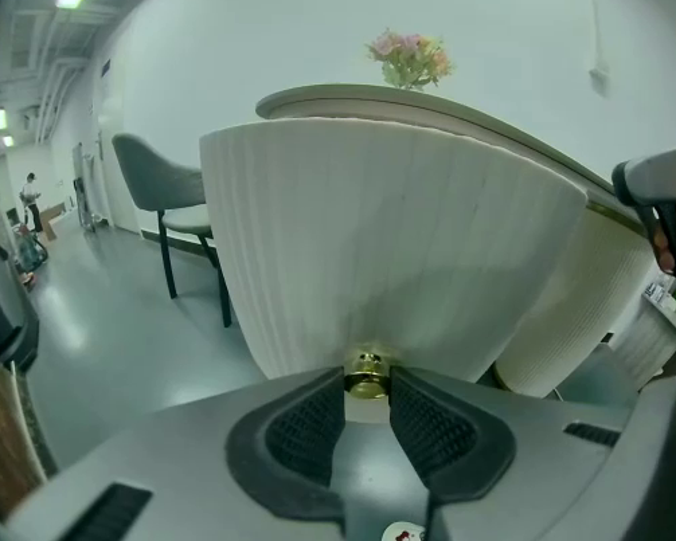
What's the camera-distance offset of the spot at (207, 114) beyond the spot at (507, 113)?
About 392 mm.
Give a pixel on a small brass knob, and its distance along the optical axis in millimeters.
(368, 373), 96 mm
